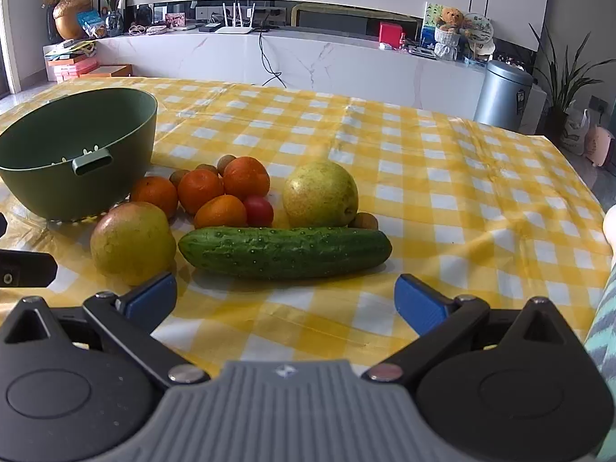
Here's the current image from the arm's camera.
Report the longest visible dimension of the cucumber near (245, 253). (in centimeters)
Around 15.9 cm
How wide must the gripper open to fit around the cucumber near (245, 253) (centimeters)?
Around 3.6 cm
